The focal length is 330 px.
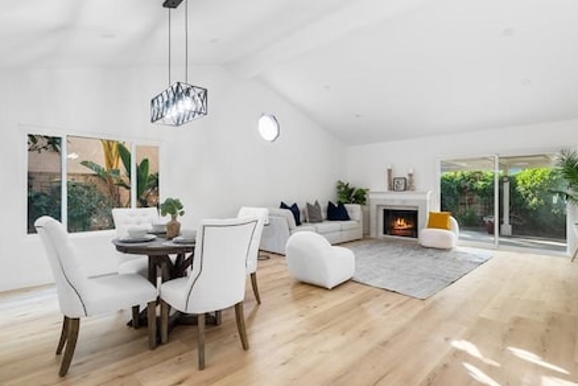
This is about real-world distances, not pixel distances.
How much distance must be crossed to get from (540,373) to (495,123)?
536 centimetres

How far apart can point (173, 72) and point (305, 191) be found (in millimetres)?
3690

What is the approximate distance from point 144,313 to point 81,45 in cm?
286

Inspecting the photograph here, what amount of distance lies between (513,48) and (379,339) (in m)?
4.13

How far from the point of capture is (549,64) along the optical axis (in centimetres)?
431

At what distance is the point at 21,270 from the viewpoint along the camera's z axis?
13.5 feet

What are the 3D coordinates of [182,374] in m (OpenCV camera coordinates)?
(-0.67, 1.17, 2.17)

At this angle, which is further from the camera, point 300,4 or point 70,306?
point 300,4

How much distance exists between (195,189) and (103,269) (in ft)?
5.85

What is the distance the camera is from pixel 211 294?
7.60 feet

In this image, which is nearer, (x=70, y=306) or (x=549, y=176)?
(x=70, y=306)

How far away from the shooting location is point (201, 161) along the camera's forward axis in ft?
19.0

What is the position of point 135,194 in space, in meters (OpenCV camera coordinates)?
(-2.27, 0.03, 5.06)

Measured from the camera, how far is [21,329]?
2920 mm

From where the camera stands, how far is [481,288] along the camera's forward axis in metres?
3.75

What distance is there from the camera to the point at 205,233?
218cm

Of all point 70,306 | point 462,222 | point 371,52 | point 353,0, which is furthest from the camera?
point 462,222

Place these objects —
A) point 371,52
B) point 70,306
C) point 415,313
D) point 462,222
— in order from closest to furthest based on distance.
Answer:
1. point 70,306
2. point 415,313
3. point 371,52
4. point 462,222

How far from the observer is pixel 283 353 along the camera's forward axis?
7.87ft

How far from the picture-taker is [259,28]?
162 inches

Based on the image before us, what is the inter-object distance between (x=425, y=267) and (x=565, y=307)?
177 cm

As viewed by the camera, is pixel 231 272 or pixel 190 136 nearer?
pixel 231 272

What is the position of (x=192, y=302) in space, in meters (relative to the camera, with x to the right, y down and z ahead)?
(-0.65, 0.73, 2.27)
